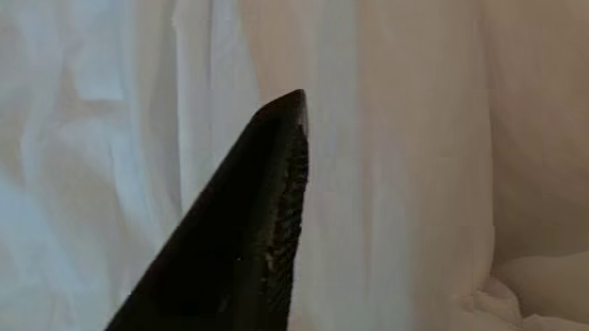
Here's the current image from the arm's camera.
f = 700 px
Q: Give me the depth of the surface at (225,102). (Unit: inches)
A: about 11.4 inches
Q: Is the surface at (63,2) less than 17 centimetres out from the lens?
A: no
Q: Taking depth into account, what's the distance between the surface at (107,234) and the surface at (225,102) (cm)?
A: about 7.8 centimetres
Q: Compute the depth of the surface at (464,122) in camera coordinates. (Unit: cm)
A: about 27.1 centimetres
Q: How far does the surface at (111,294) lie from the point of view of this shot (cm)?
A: about 31.5 centimetres
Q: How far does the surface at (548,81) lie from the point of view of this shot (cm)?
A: about 25.6 centimetres
